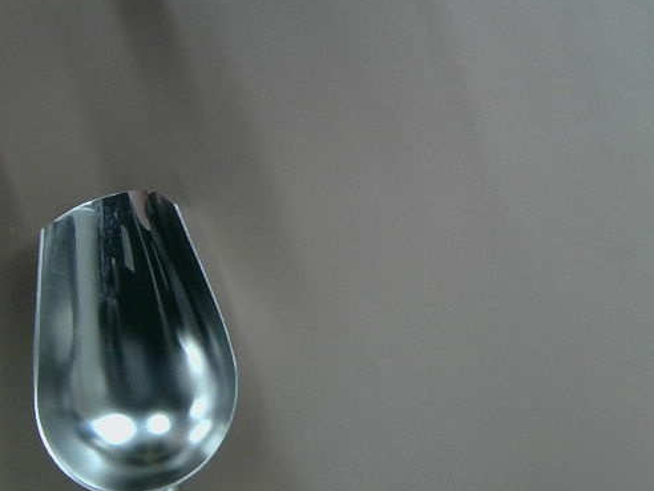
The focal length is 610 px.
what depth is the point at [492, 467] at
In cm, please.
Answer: 35.2 centimetres
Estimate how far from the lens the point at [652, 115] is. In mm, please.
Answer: 336 millimetres
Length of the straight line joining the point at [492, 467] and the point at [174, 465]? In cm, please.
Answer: 17.4 centimetres
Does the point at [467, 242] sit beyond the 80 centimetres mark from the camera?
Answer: nope
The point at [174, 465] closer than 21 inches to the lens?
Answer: yep
